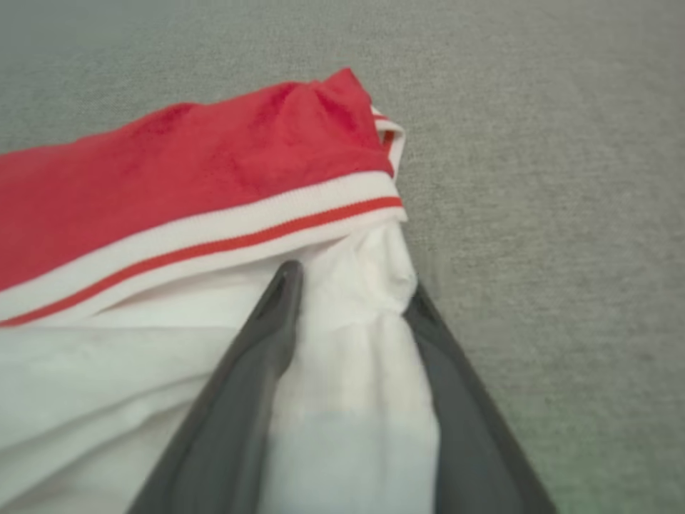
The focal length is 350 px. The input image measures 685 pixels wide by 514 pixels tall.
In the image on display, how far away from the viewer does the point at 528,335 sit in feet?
0.273

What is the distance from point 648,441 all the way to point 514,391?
29mm

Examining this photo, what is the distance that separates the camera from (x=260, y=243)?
99 mm

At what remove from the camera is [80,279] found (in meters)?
0.097

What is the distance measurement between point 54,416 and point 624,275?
0.144 meters

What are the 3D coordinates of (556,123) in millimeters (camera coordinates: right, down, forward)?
(74, -46, 119)

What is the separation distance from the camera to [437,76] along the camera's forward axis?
0.138m

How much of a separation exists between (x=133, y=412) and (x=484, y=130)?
131 millimetres

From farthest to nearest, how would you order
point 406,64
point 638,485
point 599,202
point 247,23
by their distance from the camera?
point 247,23 → point 406,64 → point 599,202 → point 638,485

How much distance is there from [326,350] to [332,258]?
0.026m

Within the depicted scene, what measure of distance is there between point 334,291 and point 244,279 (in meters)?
0.026

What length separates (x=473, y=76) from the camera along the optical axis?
13.5cm

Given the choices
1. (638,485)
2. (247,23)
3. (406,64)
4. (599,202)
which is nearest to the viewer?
(638,485)

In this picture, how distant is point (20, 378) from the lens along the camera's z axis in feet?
0.273

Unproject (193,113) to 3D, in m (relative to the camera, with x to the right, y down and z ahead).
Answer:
(-0.052, -0.049, 0.121)

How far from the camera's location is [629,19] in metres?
0.156

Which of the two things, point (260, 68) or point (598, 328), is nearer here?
point (598, 328)

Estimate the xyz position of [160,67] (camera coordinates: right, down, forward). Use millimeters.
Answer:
(-83, -87, 159)

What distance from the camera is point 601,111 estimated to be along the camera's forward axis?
12.1 cm

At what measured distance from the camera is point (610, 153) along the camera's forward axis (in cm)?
11.1

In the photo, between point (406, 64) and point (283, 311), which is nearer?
point (283, 311)

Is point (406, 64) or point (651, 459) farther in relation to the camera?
point (406, 64)

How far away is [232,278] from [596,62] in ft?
0.536
